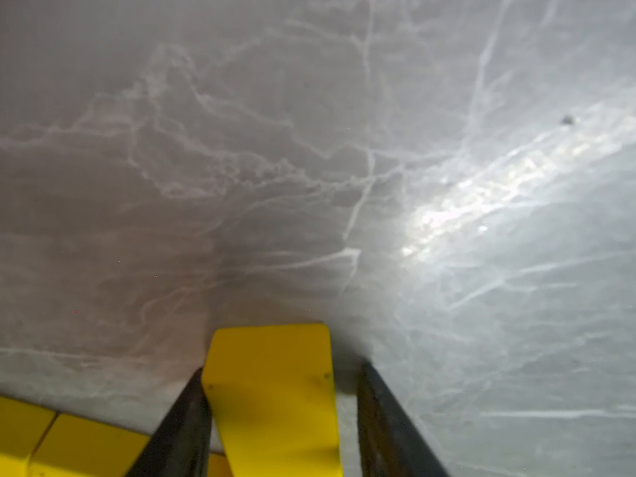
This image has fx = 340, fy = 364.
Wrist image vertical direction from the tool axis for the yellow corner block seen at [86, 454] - Down.
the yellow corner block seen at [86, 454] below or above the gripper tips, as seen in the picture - Below.
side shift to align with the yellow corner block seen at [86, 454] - Left 6.0 cm.
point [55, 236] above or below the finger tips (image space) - Above.
